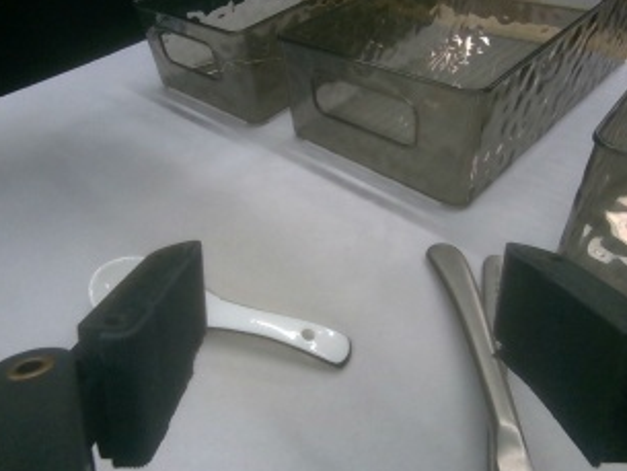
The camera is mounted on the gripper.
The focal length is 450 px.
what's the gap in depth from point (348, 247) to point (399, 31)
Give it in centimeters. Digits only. 13.1
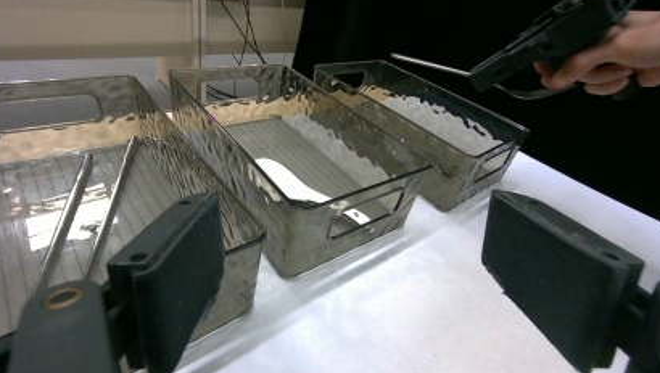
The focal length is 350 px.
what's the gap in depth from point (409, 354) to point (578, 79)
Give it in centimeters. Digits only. 8.8
